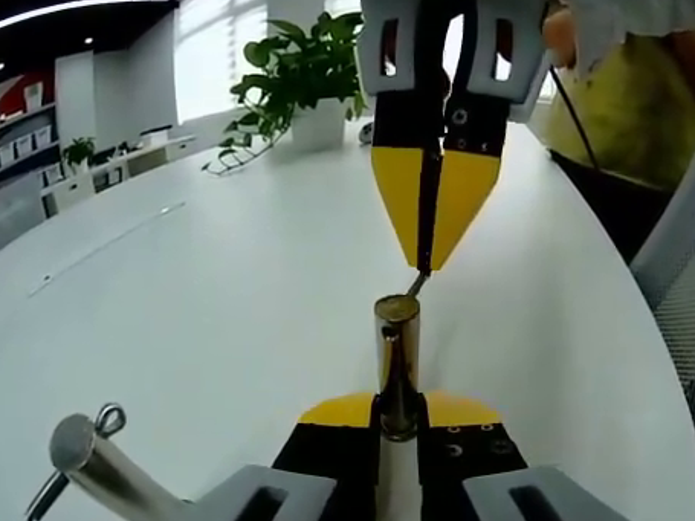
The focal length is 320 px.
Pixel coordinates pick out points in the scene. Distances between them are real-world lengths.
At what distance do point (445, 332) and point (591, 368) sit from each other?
0.275 ft

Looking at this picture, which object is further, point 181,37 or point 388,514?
point 181,37

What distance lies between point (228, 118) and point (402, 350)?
136.92 inches

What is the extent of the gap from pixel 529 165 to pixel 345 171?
33.9 centimetres

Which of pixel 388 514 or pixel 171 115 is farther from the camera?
pixel 171 115

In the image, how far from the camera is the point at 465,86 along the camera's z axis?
0.317ft

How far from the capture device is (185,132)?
132.79 inches

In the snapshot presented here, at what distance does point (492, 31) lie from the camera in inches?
3.40

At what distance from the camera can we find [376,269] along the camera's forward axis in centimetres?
23.5

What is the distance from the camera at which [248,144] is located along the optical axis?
59.8 cm

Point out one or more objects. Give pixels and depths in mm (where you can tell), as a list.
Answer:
- cotter pin (416,288)
- held pin (396,356): 89 mm

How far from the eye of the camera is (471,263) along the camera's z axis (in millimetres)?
228

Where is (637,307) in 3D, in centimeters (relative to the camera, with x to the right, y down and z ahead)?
(19.1, 3.4, 14.9)

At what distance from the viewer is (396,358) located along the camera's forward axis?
0.293ft

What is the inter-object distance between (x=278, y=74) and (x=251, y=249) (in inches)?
22.17

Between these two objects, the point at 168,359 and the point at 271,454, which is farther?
the point at 168,359

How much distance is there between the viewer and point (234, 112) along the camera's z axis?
2895 mm

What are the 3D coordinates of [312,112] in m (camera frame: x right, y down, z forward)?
(-0.088, -0.334, 0.679)
